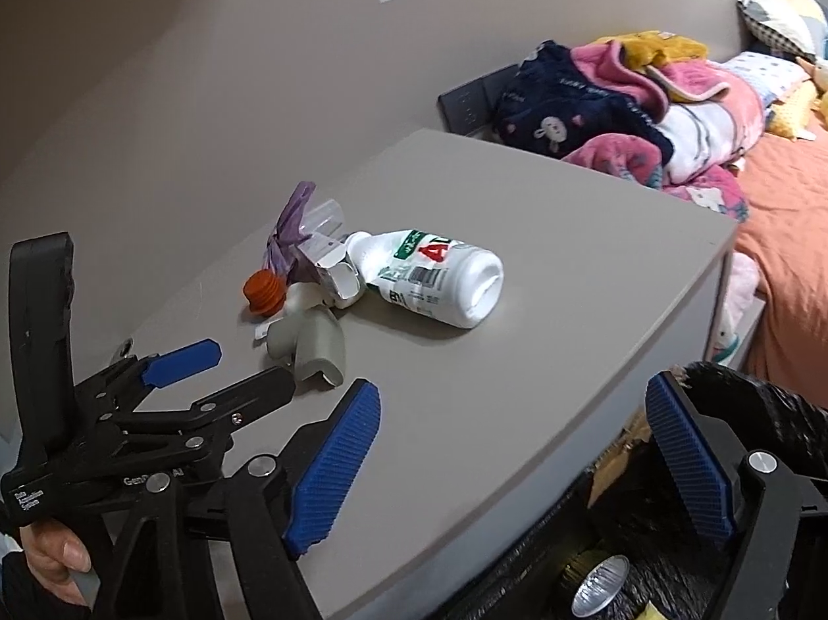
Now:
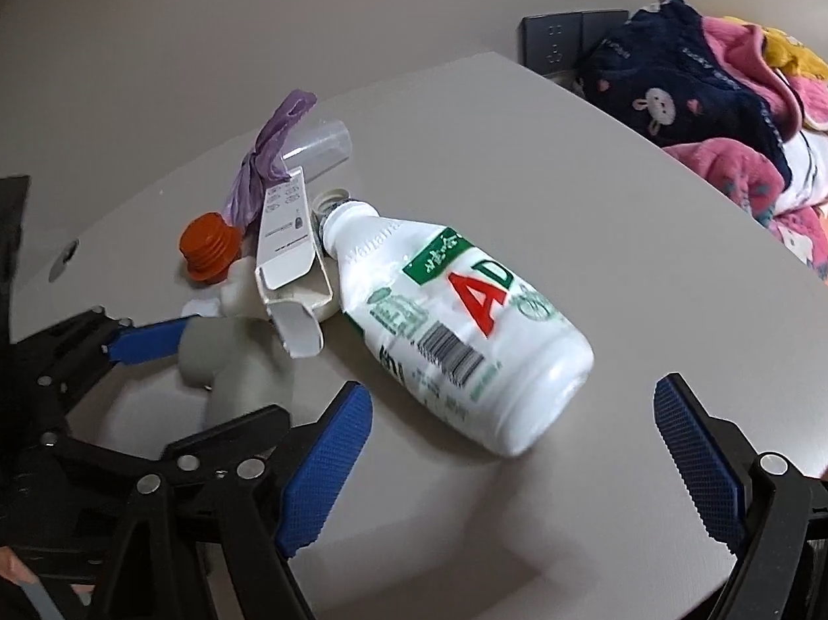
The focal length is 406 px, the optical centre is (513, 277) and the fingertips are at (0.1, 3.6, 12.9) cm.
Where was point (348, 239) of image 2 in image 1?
[359, 249]
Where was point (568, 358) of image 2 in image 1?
[480, 256]
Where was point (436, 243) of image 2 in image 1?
[408, 238]
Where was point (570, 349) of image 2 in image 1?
[481, 253]
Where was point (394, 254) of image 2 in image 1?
[387, 250]
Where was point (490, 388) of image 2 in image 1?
[445, 280]
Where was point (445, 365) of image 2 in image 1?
[423, 282]
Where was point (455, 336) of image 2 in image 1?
[425, 268]
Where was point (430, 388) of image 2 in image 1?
[418, 298]
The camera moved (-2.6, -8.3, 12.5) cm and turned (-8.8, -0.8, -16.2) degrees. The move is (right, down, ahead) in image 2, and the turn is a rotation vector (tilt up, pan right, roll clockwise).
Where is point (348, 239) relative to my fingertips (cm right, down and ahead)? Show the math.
Same point in image 1: (359, 249)
Lens distortion: small
Corrected for the turn = (359, 249) rotated by (8.8, 0.8, 16.2) degrees = (384, 144)
Shift in y = 144 − 239 = -95 px
Pixels from centre = 144 − 277 = -133 px
Depth = (focal length × move down − pixels from centre × move ahead) ÷ shift = (406 × (-8.3) − (-133) × 12.5) ÷ (-95) = (-3369.8 − (-1662.5)) ÷ (-95) = -1707.3 ÷ (-95) = 18.0 cm
Right of the camera ≈ -7.8 cm
Down from the camera ≈ -1.8 cm
From the fingertips = (right, down, depth) − fingertips = (-7.8, -1.8, 18.0) − (0.1, 3.6, 12.9) = (-7.9, -5.4, 5.1) cm
Would closing now pinch that exact spot? no
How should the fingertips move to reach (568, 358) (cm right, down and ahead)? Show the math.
Same point in image 1: (480, 256)
Lens distortion: small
Corrected for the turn = (480, 256) rotated by (8.8, 0.8, 16.2) degrees = (501, 186)
Shift in y = 186 − 358 = -172 px
Pixels from centre = 186 − 277 = -91 px
Depth = (focal length × move down − pixels from centre × move ahead) ÷ shift = (406 × (-8.3) − (-91) × 12.5) ÷ (-172) = (-3369.8 − (-1137.5)) ÷ (-172) = -2232.3 ÷ (-172) = 13.0 cm
Right of the camera = (x − centre x) × depth ÷ focal length = (568 − 513) × 13.0 ÷ 406 = 1.8 cm
Down from the camera = (y − centre y) × depth ÷ focal length = (358 − 277) × 13.0 ÷ 406 = 2.6 cm
From the fingertips = (right, down, depth) − fingertips = (1.8, 2.6, 13.0) − (0.1, 3.6, 12.9) = (1.7, -1.0, 0.1) cm
Would closing now pinch that exact spot? yes
